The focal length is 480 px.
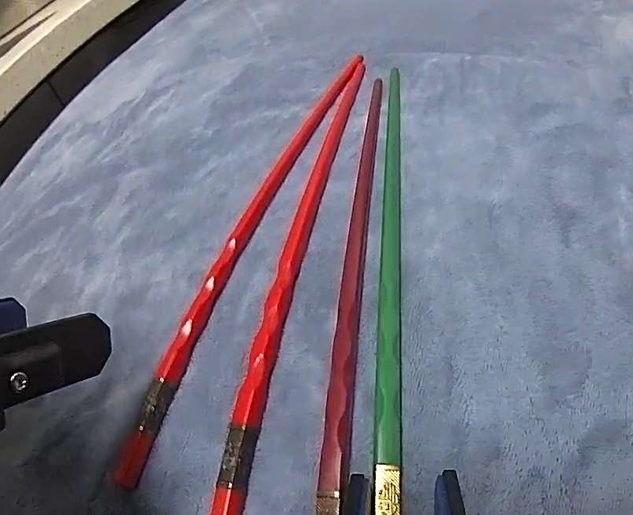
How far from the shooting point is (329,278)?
168 millimetres

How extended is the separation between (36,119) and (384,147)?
41.6 cm

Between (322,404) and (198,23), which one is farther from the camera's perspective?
(198,23)

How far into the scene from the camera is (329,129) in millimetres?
221

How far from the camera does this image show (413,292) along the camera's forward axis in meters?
0.154

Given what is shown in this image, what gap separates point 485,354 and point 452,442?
0.029 m

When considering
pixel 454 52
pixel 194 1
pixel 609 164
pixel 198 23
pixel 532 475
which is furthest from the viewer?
pixel 194 1

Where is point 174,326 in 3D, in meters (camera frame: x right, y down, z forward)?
(-0.054, 0.024, 0.179)

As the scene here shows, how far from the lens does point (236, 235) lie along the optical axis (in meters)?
0.193

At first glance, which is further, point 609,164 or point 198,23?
point 198,23

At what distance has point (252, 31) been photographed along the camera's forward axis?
0.346m

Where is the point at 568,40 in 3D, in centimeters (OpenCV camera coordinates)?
(13.4, -13.4, 23.5)

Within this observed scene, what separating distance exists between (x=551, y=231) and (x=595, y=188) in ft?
0.099

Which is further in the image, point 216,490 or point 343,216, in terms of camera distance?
point 343,216

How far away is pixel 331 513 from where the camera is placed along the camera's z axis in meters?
0.114

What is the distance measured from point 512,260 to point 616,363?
49mm

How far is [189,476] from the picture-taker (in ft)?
0.454

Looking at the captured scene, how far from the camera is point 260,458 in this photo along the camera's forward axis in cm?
13.5

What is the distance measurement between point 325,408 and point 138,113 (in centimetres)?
26.3

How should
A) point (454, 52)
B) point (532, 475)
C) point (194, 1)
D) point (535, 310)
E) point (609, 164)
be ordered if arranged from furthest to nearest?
point (194, 1) > point (454, 52) > point (609, 164) > point (535, 310) > point (532, 475)

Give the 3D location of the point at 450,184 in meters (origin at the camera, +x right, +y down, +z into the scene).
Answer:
(0.050, -0.029, 0.181)

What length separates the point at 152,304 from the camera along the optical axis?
0.624 ft
